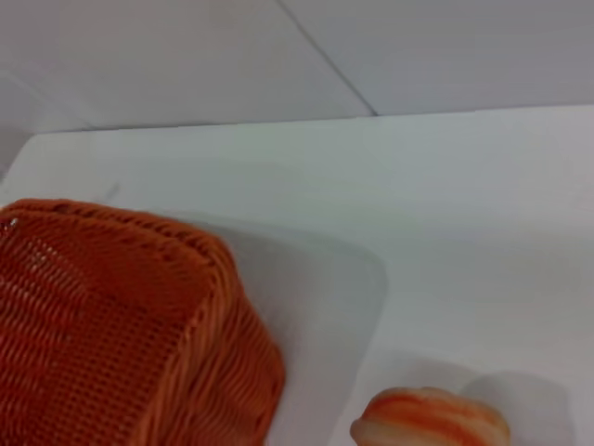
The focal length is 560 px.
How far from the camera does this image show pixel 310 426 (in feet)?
0.928

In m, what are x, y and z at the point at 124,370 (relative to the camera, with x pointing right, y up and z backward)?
(-0.120, -0.098, -0.380)

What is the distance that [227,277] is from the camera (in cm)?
23.2

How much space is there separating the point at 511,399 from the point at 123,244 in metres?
0.224

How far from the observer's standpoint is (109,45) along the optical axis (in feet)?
1.379

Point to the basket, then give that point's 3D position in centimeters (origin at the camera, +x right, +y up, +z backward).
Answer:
(112, 325), at (-13.7, -7.3, -40.8)

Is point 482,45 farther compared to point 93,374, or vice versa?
point 93,374

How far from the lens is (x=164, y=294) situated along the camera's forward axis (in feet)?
1.152

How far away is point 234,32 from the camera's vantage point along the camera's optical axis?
337 mm

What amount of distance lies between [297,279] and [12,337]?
234 millimetres

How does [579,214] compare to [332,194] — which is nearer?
[579,214]

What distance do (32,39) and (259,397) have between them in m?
0.367

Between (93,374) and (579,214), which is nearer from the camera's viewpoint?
(579,214)

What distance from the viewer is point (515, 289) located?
9.96 inches

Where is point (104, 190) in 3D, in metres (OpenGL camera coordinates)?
(-0.192, 0.032, -0.545)

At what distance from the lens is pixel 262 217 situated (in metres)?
0.384

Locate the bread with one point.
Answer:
(431, 424)

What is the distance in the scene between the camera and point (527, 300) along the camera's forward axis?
247 mm

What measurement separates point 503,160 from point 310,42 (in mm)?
123
